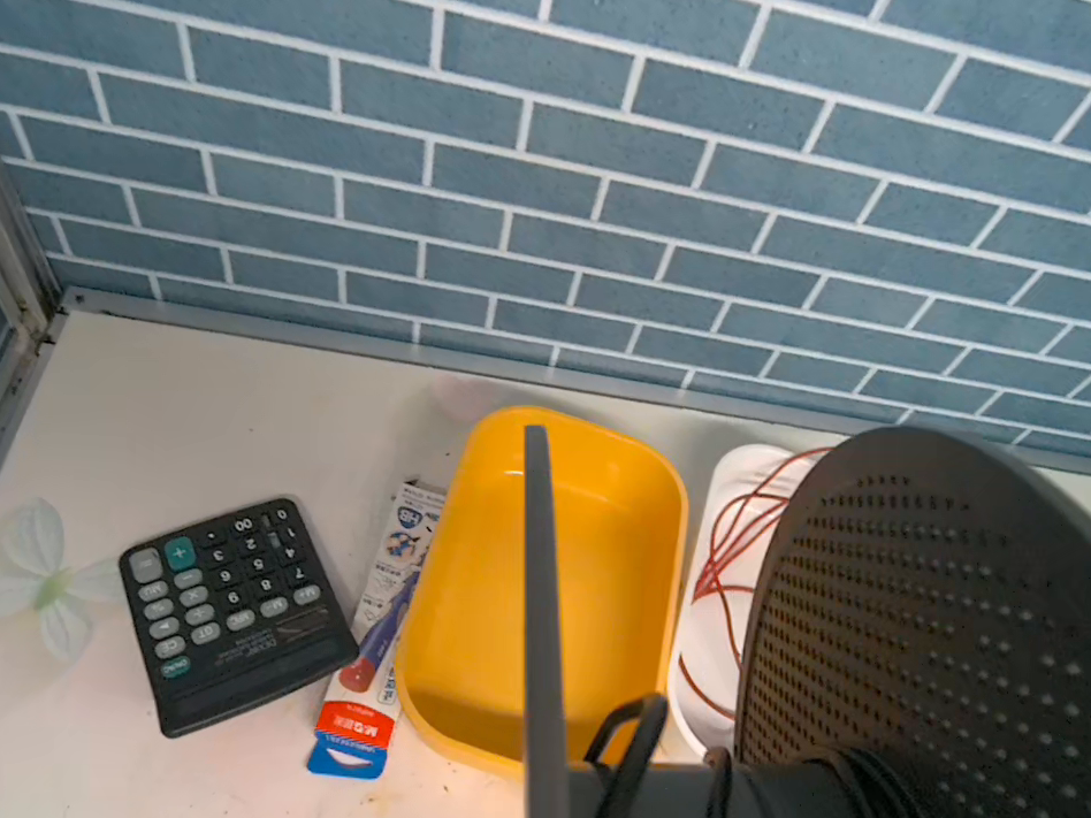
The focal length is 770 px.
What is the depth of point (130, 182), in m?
0.570
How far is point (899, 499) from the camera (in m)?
0.127
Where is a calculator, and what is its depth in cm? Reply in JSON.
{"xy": [227, 587], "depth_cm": 50.9}
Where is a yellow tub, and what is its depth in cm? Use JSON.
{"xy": [618, 491], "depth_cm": 60.0}
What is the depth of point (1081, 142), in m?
0.507
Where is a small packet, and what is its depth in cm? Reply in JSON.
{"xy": [357, 716], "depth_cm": 49.0}
